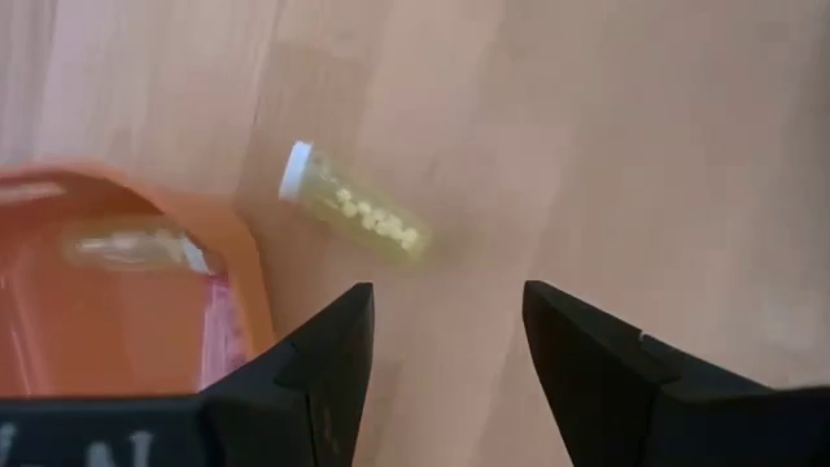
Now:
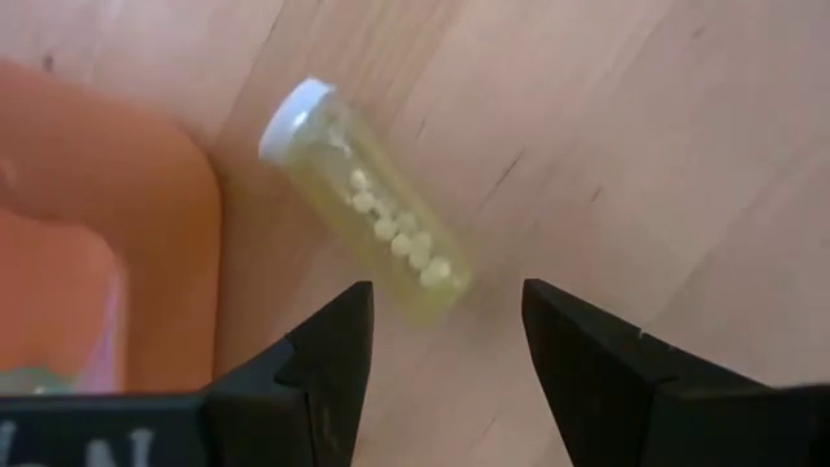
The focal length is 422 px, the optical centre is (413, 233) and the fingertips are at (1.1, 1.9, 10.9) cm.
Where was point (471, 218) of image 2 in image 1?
[420, 198]
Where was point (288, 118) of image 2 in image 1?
[290, 169]
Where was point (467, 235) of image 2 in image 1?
[417, 207]
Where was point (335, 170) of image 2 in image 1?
[325, 193]
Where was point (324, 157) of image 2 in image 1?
[317, 187]
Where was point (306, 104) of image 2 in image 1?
[302, 157]
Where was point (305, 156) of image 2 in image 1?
[307, 189]
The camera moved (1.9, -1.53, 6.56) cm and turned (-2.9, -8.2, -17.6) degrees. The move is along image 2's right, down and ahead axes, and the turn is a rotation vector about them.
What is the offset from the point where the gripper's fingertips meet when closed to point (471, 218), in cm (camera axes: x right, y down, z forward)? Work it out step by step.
Same point in image 1: (420, 198)
Lens distortion: small
Without the rotation = (420, 198) rotated by (2.9, 8.2, 17.6) degrees = (494, 189)
Disparity in y = 189 - 218 = -29 px
Pixels from centre = 189 - 233 = -44 px
Depth = (focal length * move down - pixels from centre * move ahead) / disparity = (422 * (-1.53) - (-44) * 6.56) / (-29) = (-645.66 - (-288.64)) / (-29) = -357.02 / (-29) = 12.3 cm
Right of the camera = (x - centre x) * depth / focal length = (471 - 413) * 12.3 / 422 = 1.7 cm
Down from the camera = (y - centre y) * depth / focal length = (218 - 233) * 12.3 / 422 = -0.4 cm
Offset = (right, down, depth) - fingertips = (1.7, -0.4, 12.3) - (1.1, 1.9, 10.9) = (0.6, -2.3, 1.4) cm
Between the fingers? no
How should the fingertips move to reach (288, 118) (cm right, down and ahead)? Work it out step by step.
Same point in image 1: (290, 169)
Lens distortion: small
Without the rotation = (290, 169) rotated by (2.9, 8.2, 17.6) degrees = (379, 125)
Disparity in x = 379 - 288 = 91 px
Pixels from centre = 379 - 413 = -34 px
Depth = (focal length * move right - pixels from centre * move ahead) / disparity = (422 * 1.9 - (-34) * 6.56) / 91 = (801.8 - (-223.04)) / 91 = 1024.84 / 91 = 11.3 cm
Right of the camera = (x - centre x) * depth / focal length = (288 - 413) * 11.3 / 422 = -3.3 cm
Down from the camera = (y - centre y) * depth / focal length = (118 - 233) * 11.3 / 422 = -3.1 cm
Offset = (right, down, depth) - fingertips = (-3.3, -3.1, 11.3) - (1.1, 1.9, 10.9) = (-4.4, -5.0, 0.4) cm
Between the fingers? no
